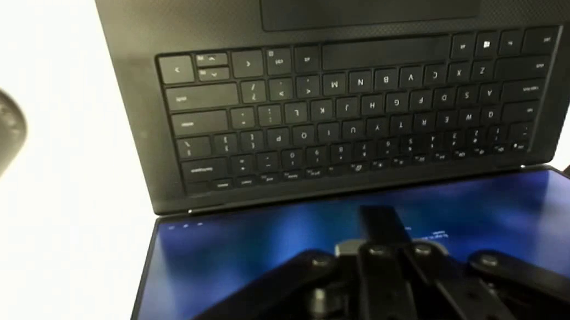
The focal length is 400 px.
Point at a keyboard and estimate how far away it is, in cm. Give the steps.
Position in the image: (302, 111)
Endpoints: (170, 125), (543, 92)
Apparent span = sqrt((543 - 170)^2 + (125 - 92)^2) = 374 px
Physical span: about 28.7 cm
Distance = focal length * physical span / apparent span = 400 * 28.7 / 374 = 30.7 cm
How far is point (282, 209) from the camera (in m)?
0.315
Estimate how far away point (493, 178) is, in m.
0.345
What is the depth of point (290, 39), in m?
0.263
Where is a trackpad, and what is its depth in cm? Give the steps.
Position in the image: (297, 9)
Endpoints: (261, 9), (479, 9)
Apparent span = 479 - 261 = 218 px
Physical span: about 15.1 cm
Distance = focal length * physical span / apparent span = 400 * 15.1 / 218 = 27.7 cm
